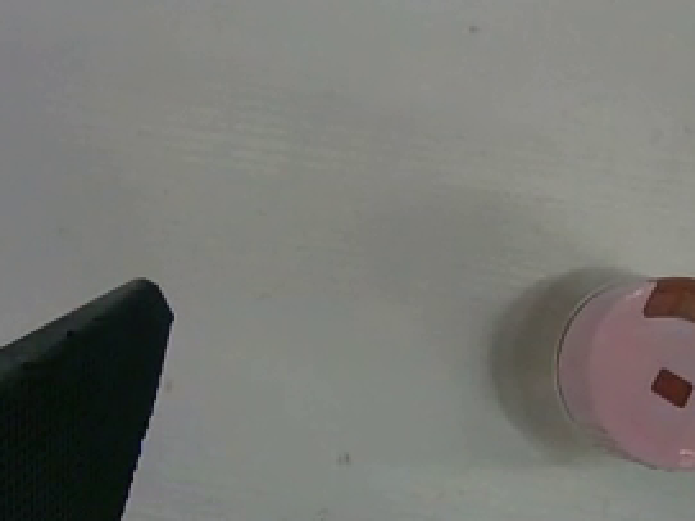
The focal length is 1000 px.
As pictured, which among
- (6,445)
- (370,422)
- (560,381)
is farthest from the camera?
(370,422)

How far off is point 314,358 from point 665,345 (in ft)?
0.451

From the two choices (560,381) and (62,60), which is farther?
(62,60)

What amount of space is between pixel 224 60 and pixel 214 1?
2.2 centimetres

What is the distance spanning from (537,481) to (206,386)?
0.114 m

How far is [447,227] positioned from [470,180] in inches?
0.71

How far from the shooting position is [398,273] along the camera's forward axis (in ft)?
1.125

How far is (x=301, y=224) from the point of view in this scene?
0.345m

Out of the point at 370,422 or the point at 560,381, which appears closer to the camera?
the point at 560,381

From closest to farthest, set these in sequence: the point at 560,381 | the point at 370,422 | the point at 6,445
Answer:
1. the point at 6,445
2. the point at 560,381
3. the point at 370,422

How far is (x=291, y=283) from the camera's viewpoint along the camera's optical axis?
343 millimetres

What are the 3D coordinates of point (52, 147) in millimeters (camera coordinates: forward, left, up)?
(348, 96, 38)

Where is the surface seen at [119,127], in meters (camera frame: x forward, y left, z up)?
(0.349, 0.075, 0.045)

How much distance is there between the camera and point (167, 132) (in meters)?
0.348

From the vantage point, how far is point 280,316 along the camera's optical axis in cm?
34.2

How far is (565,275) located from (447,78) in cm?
8.1

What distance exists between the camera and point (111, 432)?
0.141 metres

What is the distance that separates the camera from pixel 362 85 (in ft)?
1.143

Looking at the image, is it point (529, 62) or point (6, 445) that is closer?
point (6, 445)

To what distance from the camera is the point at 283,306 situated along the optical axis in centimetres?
34.3

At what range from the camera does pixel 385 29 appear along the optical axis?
350mm

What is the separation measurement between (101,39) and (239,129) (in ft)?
0.184

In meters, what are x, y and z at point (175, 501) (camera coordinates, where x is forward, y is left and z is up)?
(0.338, 0.053, -0.076)
